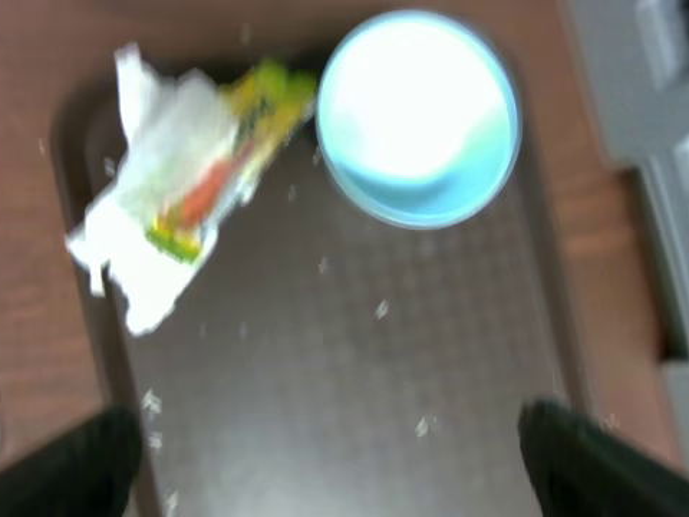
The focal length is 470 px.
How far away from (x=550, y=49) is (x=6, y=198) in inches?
14.82

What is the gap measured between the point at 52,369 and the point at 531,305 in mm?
308

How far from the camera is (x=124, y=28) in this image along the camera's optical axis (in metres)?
0.279

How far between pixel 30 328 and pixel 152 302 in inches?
2.87

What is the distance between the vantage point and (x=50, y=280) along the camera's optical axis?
26.2 centimetres

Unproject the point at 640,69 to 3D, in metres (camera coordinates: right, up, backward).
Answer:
(0.196, 0.125, -0.314)

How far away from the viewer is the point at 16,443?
0.830 ft

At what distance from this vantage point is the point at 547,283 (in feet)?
1.091

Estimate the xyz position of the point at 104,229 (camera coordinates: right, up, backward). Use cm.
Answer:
(-11.8, 1.4, -22.4)

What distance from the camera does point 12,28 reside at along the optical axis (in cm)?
26.4

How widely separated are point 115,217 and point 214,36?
140mm

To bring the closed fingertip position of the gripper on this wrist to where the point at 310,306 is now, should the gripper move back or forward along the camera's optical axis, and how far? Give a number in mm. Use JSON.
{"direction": "forward", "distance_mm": 198}

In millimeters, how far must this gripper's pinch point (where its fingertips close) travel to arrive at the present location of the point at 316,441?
210

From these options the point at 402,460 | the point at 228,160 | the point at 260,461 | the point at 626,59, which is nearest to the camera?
the point at 228,160

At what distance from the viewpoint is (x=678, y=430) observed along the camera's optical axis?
347 mm

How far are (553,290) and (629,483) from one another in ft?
0.953

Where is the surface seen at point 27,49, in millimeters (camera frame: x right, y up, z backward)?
(-187, 124, -266)

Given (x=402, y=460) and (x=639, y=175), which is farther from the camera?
(x=639, y=175)

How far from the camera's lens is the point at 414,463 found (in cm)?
30.3

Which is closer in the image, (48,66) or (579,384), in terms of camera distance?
(48,66)

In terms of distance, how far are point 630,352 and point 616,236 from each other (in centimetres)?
8.5

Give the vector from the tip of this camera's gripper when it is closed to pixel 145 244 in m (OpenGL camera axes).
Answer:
(-0.096, 0.041, -0.137)

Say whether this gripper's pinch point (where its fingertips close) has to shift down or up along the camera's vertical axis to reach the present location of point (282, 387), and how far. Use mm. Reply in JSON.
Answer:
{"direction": "down", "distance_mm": 45}

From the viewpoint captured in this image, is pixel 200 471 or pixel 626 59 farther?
pixel 626 59

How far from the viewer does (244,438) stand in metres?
0.280

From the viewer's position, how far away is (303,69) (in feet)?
0.990

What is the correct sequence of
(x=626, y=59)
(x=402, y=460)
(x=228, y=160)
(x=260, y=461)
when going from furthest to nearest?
(x=626, y=59) > (x=402, y=460) > (x=260, y=461) > (x=228, y=160)
